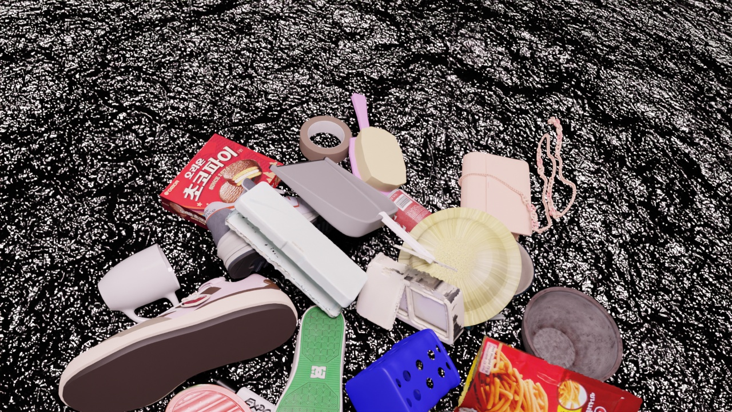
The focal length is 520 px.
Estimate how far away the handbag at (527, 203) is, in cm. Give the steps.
Edge pixels: (461, 191), (562, 128)
Physical size across the line of sight ≈ 19.6 cm
Size in the image = √((562 − 461)² + (191 − 128)²) = 119 px
Depth = focal length × physical size ÷ size in the image = 520 × 19.6 ÷ 119 = 85.6 cm
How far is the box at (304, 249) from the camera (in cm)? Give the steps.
Edge pixels: (239, 196), (355, 299)
Physical size across the line of sight ≈ 20.5 cm
Size in the image = √((355 − 239)² + (299 − 196)²) = 155 px
Depth = focal length × physical size ÷ size in the image = 520 × 20.5 ÷ 155 = 68.8 cm
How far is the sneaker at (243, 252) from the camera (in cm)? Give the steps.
Edge pixels: (217, 255), (308, 204)
Physical size across the line of sight ≈ 15.6 cm
Size in the image = √((308 − 217)² + (255 − 204)²) = 104 px
Depth = focal length × physical size ÷ size in the image = 520 × 15.6 ÷ 104 = 78.0 cm
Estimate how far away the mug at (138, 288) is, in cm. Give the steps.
Edge pixels: (106, 304), (174, 270)
Physical size across the line of sight ≈ 10.5 cm
Size in the image = √((174 − 106)² + (304 − 270)²) = 76 px
Depth = focal length × physical size ÷ size in the image = 520 × 10.5 ÷ 76 = 71.8 cm
